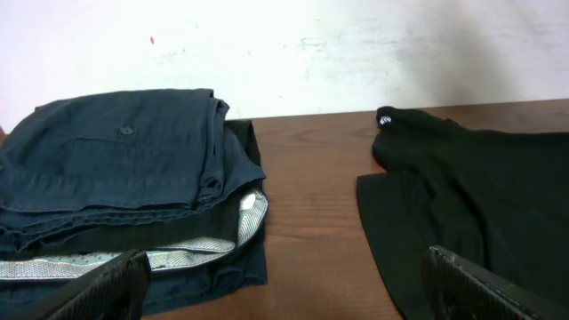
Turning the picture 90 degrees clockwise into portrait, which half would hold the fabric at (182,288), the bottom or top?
top

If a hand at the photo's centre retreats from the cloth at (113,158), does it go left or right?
right

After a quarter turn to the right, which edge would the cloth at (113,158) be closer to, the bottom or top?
top

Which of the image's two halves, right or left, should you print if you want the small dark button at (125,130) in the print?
left

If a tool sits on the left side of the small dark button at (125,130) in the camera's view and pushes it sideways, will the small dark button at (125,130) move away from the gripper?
no

